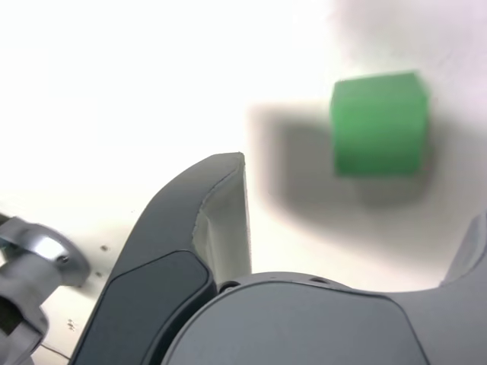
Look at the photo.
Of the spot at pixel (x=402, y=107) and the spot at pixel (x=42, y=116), the spot at pixel (x=402, y=107) is higher.
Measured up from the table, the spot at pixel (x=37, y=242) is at 1.9cm.
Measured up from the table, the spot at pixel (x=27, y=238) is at 2.0cm.
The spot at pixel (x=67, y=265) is 1.7cm above the table.
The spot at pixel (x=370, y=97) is 2.8cm above the table.
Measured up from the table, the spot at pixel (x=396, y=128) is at 3.6cm.
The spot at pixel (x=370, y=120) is 3.6cm above the table.
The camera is 17.9cm above the table.
